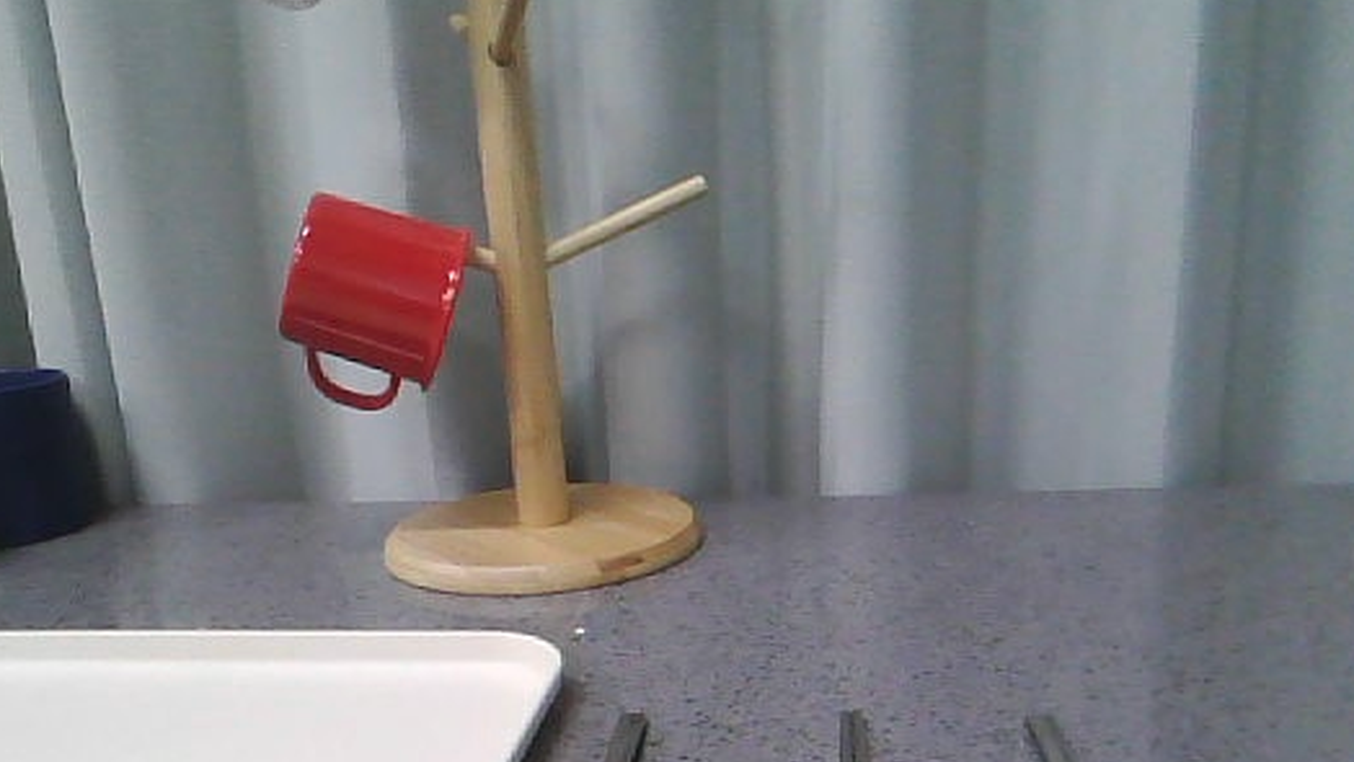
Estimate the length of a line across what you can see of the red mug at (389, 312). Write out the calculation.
Physical span ≈ 6.6 cm
Edges: (287, 286), (447, 328)
Apparent span = sqrt((447 - 287)^2 + (328 - 286)^2) = 165 px
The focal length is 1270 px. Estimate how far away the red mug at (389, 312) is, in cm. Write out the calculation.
Distance = focal length * physical span / apparent span = 1270 * 6.6 / 165 = 50.8 cm
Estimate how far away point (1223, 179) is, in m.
0.612
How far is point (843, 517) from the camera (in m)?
0.633
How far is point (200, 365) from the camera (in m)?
0.702
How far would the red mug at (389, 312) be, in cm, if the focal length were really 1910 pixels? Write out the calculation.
Distance = focal length * physical span / apparent span = 1910 * 6.6 / 165 = 76.4 cm
